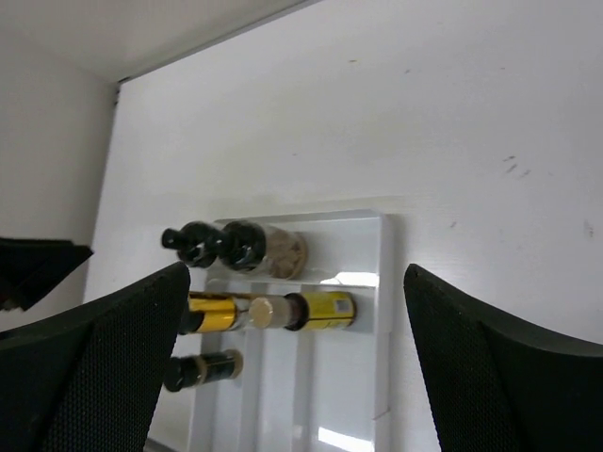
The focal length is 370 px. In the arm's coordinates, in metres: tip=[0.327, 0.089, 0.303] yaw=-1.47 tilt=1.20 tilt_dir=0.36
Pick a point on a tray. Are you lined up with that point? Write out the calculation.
Tray: pixel (311, 391)
Spot straight below the gripper: (459, 299)
Gap right in the image ≈ -0.180 m
Gap up in the image ≈ -0.106 m
Image right, in the arm's axes = (cos(yaw), sin(yaw)) = (cos(-1.47), sin(-1.47)) = (0.101, -0.995)
Image up, in the arm's axes = (-sin(yaw), cos(yaw)) = (0.995, 0.101)
Move = gap right × image right + gap up × image up = -0.180 × (0.101, -0.995) + (-0.106) × (0.995, 0.101) = (-0.124, 0.168) m
Goal = tip + move = (0.327, 0.089) + (-0.124, 0.168) = (0.203, 0.257) m
Distance to move = √((-0.124)² + 0.168²) = 0.209 m
Lined up (within 0.02 m)? 0.209 ≥ 0.02, so no
